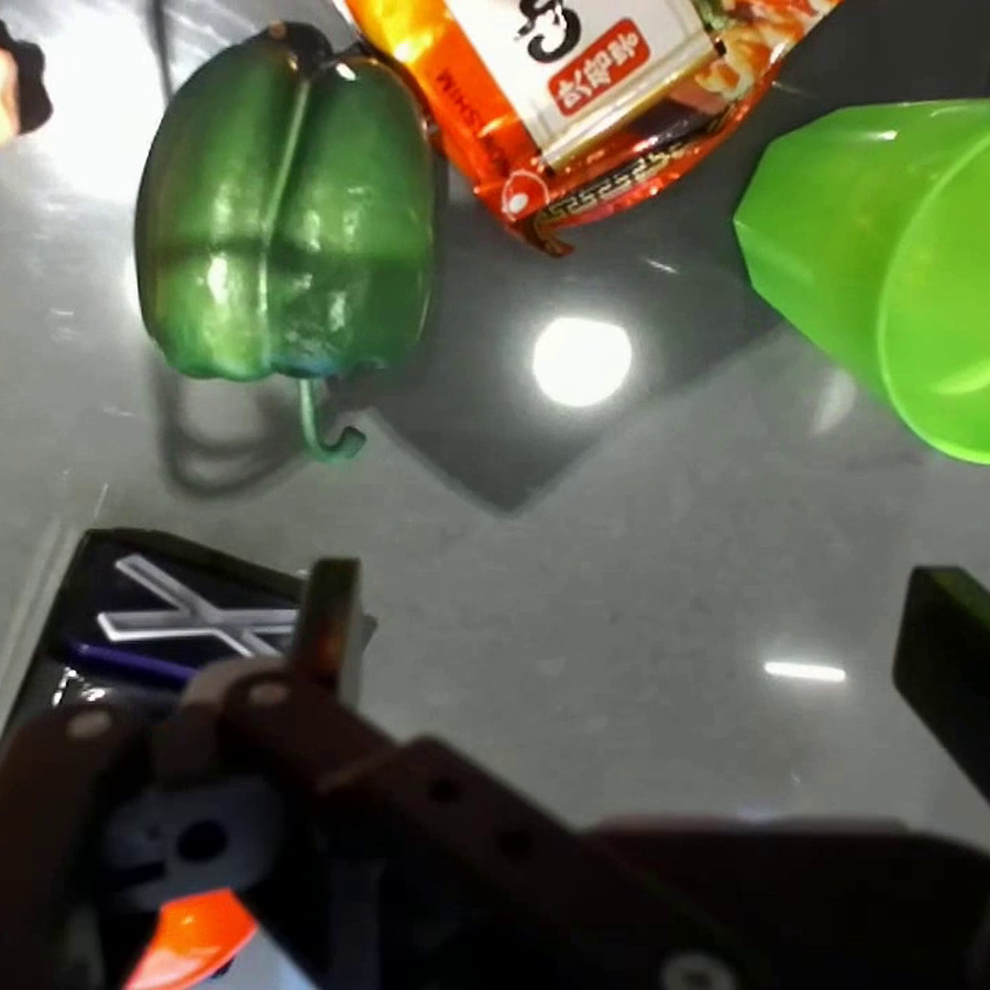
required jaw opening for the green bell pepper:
0.078 m
